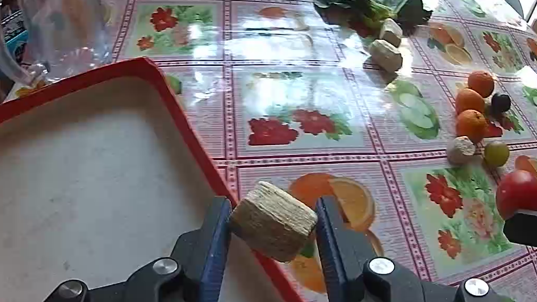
distance from camera to the red tray at pixel (x=87, y=189) - 0.204 m.
depth reading for the beige sugarcane chunk at pixel (x=273, y=222) - 0.106 m.
width of the beige sugarcane chunk at pixel (x=273, y=222) - 0.028 m.
